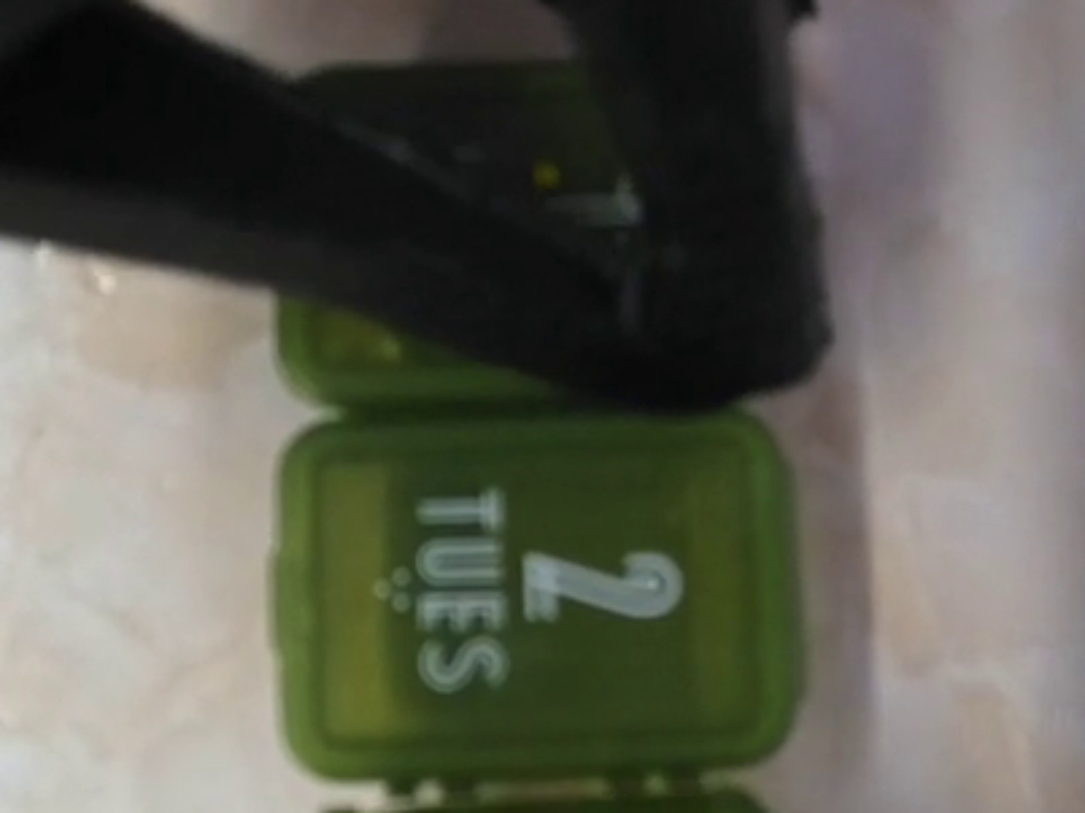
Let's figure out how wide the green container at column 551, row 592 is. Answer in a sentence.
For the green container at column 551, row 592, the width is 28mm.
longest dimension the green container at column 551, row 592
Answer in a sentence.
Based on the photo, the length of the green container at column 551, row 592 is estimated at 41mm.
